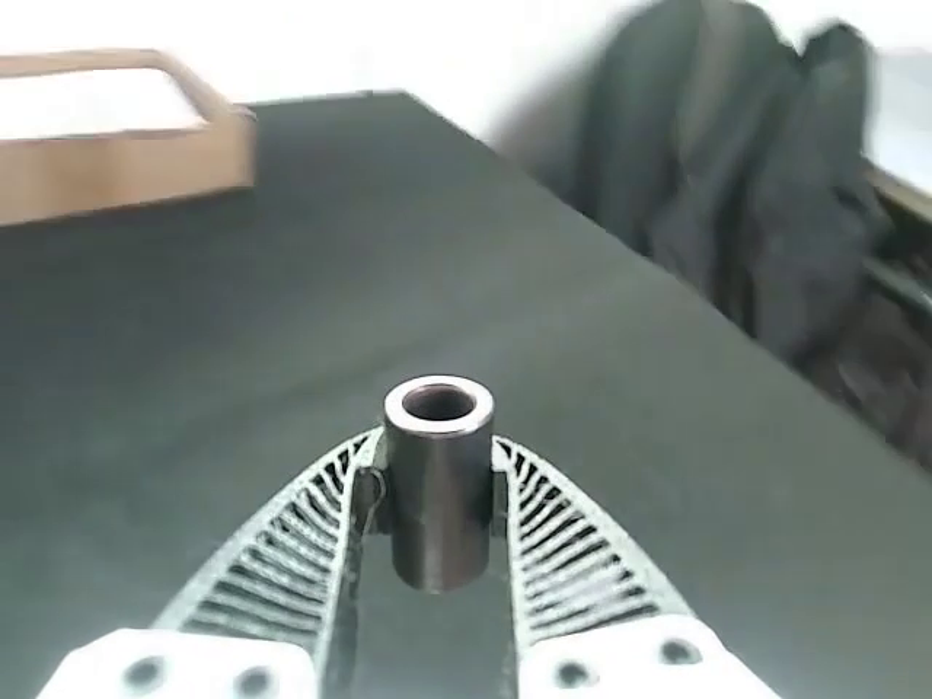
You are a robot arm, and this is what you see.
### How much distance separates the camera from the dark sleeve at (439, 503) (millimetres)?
The dark sleeve at (439, 503) sits about 117 mm away.

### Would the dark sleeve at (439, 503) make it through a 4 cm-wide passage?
Yes.

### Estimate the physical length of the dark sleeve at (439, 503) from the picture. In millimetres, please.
It's 42 mm long.

